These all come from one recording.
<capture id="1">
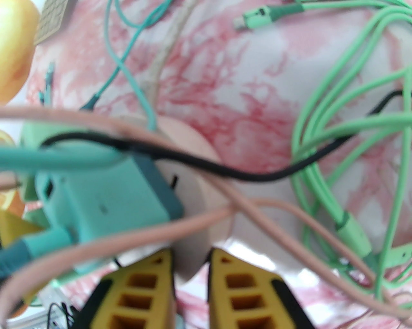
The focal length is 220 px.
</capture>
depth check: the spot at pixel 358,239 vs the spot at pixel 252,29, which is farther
spot at pixel 252,29
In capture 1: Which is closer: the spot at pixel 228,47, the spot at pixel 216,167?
spot at pixel 216,167
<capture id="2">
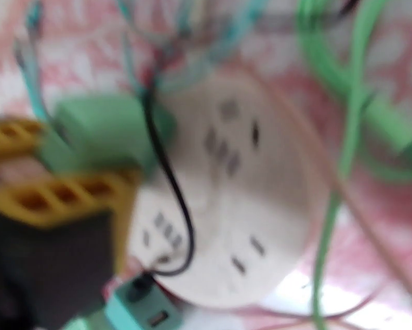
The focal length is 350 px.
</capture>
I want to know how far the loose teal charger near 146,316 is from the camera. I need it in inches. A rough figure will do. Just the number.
7
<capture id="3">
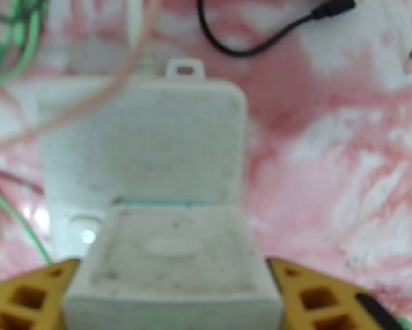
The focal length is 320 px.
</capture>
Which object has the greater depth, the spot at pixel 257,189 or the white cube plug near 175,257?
spot at pixel 257,189
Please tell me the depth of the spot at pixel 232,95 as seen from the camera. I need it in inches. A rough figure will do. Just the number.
4
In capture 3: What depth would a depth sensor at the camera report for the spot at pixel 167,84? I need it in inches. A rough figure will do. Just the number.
4
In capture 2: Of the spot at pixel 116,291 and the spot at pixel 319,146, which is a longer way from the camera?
spot at pixel 116,291
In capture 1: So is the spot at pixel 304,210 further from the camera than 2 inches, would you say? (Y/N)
Y
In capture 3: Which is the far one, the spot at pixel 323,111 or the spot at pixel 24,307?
spot at pixel 323,111
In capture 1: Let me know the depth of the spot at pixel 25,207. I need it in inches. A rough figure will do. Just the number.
15
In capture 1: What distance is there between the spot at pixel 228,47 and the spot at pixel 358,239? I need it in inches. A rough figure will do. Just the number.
4
